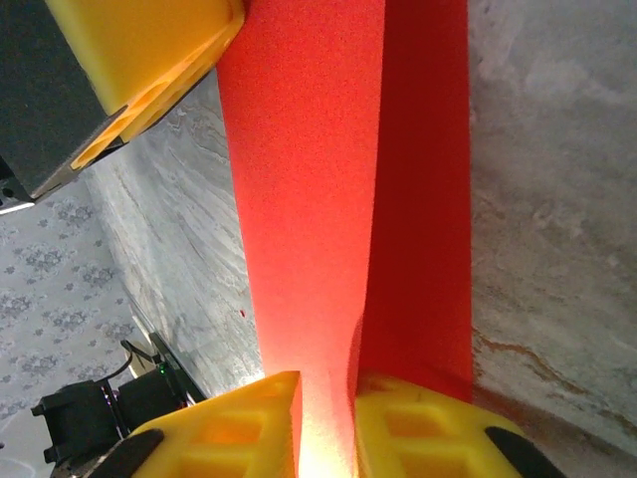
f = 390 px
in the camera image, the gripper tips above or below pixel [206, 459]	above
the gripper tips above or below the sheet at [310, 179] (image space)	below
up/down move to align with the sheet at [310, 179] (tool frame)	4 centimetres up
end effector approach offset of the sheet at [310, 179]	4 centimetres
